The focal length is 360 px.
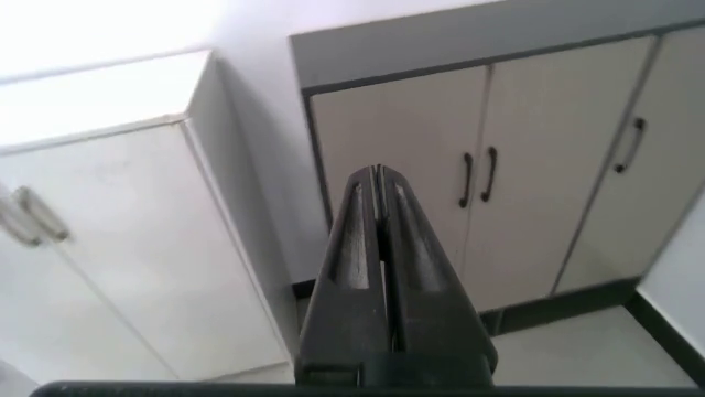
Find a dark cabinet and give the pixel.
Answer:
(496, 44)

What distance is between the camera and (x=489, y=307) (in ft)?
3.88

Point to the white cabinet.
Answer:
(99, 99)
